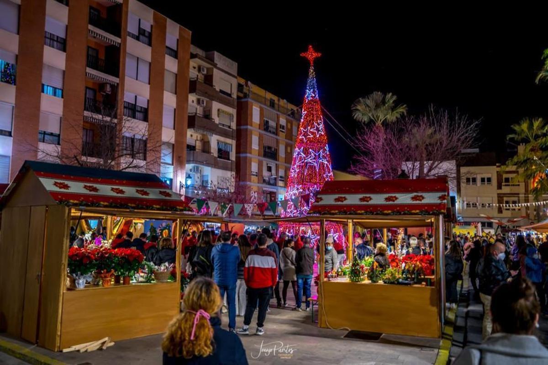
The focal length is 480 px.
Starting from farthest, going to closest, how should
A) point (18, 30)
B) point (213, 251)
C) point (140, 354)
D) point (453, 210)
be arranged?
point (18, 30) > point (453, 210) > point (213, 251) > point (140, 354)

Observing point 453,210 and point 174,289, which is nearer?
point 174,289

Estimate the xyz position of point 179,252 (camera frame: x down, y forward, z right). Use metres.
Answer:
(1.44, 9.85, -1.95)

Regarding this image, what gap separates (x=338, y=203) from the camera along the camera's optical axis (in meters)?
10.2

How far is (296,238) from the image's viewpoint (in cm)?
1648

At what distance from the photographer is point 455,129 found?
105ft

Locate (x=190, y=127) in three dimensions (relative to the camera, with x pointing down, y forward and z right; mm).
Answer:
(-4479, 39188, -6812)

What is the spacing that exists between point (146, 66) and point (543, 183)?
25872mm

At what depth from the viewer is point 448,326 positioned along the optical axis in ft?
34.3

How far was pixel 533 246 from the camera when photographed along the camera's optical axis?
471 inches

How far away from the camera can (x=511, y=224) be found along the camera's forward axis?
34.3 m

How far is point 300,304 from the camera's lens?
1219 centimetres

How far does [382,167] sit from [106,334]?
28.4 meters

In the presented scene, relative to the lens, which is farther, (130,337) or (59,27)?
(59,27)

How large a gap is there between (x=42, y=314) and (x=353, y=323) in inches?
227

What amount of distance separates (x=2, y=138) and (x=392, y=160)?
2442cm

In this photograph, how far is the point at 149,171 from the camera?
30.1m

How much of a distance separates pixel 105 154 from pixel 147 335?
17.8 metres

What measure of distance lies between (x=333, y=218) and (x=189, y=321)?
748 cm

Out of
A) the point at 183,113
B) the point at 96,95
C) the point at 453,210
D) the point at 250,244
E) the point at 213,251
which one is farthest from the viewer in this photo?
the point at 183,113

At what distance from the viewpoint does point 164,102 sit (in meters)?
35.2

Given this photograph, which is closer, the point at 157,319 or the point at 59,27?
the point at 157,319

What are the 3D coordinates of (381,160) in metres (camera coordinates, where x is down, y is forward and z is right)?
(-1.57, 34.34, 7.67)
